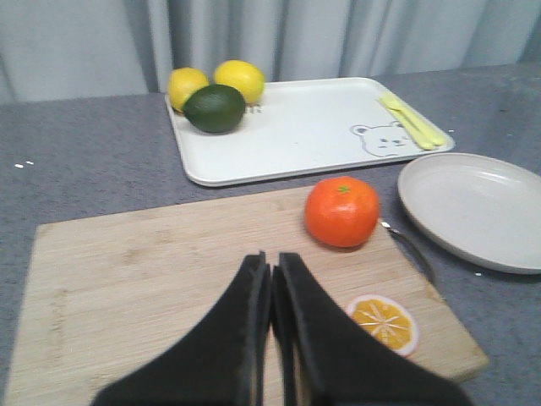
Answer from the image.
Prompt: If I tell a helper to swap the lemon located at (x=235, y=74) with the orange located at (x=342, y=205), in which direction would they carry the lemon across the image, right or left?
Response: right

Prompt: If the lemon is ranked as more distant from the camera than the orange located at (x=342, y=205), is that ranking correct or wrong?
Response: correct

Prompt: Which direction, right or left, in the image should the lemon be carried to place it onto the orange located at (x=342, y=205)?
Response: right

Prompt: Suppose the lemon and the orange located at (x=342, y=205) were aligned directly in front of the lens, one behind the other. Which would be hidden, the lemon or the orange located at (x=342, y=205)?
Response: the lemon

